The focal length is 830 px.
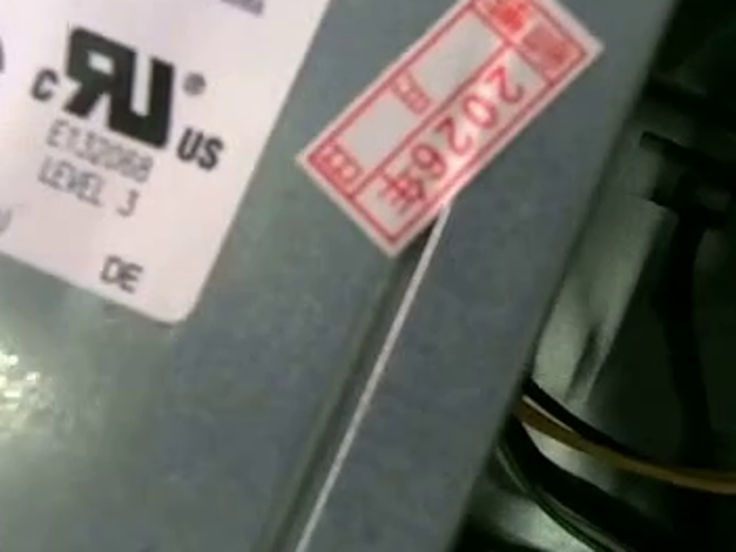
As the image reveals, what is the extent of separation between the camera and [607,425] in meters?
0.192

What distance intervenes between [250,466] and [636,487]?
0.169m

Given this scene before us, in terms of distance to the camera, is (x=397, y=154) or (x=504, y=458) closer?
(x=397, y=154)

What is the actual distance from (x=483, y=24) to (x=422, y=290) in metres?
0.014

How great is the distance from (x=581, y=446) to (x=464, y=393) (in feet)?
0.385

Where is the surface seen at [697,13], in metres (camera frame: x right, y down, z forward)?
(0.062, -0.049, 0.154)

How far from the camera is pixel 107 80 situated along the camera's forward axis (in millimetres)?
42

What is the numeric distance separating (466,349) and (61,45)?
26mm

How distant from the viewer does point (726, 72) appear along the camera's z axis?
17.1 cm

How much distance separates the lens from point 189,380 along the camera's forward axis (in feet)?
0.134

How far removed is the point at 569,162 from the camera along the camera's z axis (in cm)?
4.1

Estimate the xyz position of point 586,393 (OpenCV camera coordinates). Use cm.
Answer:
(5.1, 2.7, 19.2)

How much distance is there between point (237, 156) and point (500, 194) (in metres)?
0.013

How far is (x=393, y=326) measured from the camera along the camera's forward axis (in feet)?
0.134

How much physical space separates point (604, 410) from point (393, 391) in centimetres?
16.3

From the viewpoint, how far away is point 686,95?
19.2 centimetres

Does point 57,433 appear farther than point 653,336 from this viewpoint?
No

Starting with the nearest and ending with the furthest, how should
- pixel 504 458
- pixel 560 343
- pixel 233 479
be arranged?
pixel 233 479 → pixel 504 458 → pixel 560 343

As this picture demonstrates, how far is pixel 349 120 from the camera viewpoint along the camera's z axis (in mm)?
42

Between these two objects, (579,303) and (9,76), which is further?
(579,303)

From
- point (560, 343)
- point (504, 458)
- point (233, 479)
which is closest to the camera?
point (233, 479)

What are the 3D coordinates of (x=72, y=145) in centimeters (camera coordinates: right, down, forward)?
(-1.5, -0.7, 4.2)

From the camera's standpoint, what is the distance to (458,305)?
0.041 metres
